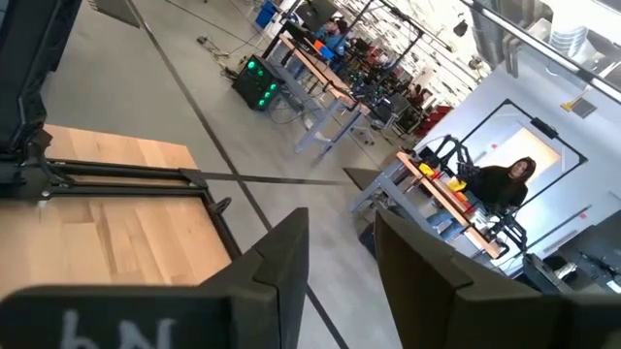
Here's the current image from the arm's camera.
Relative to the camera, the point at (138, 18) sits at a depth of 370 cm.
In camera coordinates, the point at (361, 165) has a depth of 492 cm.
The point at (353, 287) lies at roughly 253 cm from the camera.
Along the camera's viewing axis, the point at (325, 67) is 383 cm out.
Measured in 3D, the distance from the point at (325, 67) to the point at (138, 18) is 232 cm.
